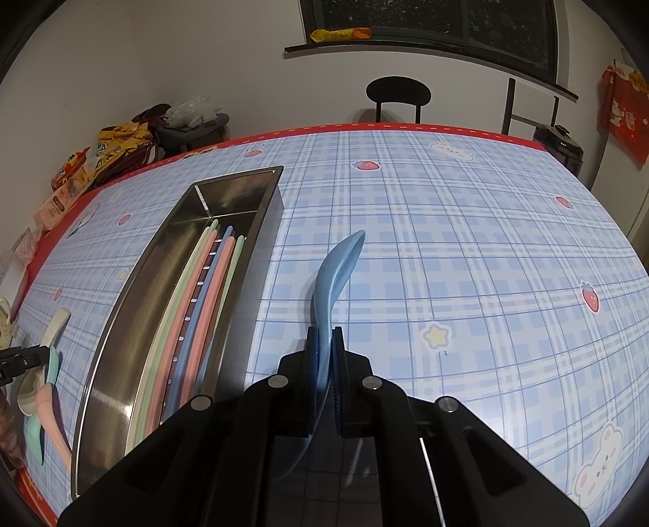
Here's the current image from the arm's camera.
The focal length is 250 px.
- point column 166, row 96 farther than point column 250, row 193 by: 62.6 cm.
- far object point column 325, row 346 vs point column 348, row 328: Point column 348, row 328.
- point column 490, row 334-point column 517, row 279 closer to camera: Point column 490, row 334.
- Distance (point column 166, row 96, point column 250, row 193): 125.0 cm.
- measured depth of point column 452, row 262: 16.2 cm.
